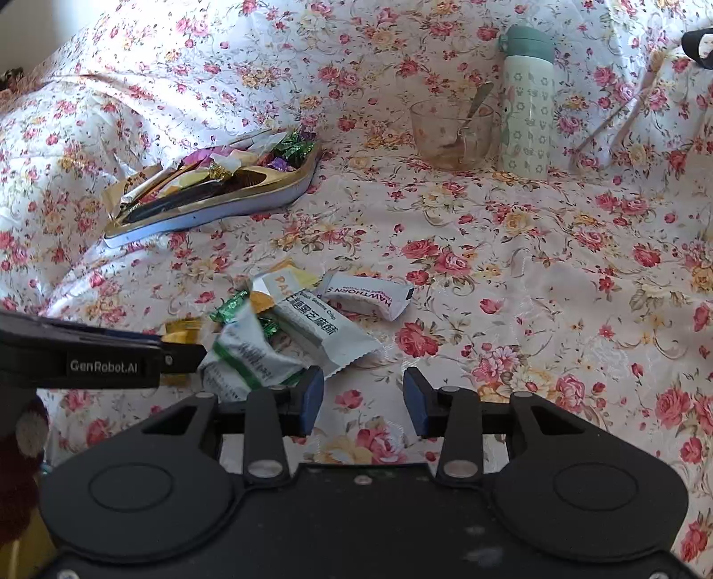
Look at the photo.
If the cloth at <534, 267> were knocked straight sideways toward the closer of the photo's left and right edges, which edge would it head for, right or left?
right
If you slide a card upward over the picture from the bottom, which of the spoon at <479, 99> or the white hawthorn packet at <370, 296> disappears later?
the spoon
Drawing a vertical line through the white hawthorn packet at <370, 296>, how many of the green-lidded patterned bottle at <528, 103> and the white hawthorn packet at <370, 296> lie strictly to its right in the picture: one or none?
one
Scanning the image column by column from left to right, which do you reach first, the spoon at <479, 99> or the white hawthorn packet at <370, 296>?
the white hawthorn packet
